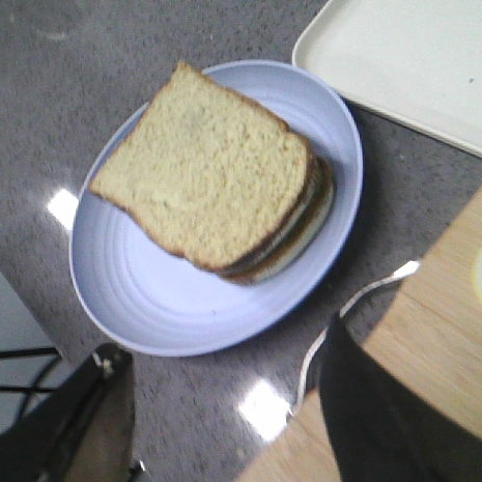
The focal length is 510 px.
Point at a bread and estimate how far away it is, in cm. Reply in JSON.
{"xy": [213, 175], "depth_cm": 31.2}
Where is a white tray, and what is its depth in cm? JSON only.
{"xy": [455, 69], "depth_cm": 31.9}
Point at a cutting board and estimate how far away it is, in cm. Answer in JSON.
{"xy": [480, 370], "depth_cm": 23.9}
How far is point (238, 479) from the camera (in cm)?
27.2
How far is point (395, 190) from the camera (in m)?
0.31
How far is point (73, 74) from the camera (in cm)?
53.8
